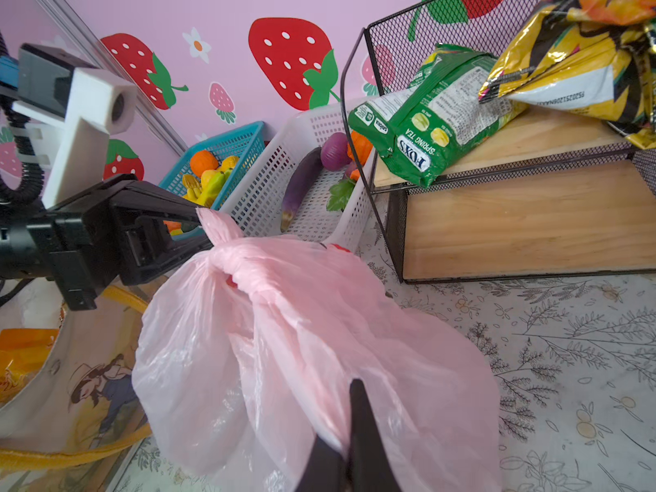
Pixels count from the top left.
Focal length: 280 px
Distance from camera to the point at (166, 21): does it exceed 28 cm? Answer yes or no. Yes.
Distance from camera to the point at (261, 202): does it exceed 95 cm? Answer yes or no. No.
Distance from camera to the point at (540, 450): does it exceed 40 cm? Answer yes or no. No.
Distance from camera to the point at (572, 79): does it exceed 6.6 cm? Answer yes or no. Yes.
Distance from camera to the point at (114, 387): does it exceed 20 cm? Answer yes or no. Yes.
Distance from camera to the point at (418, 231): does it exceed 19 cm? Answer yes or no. Yes.
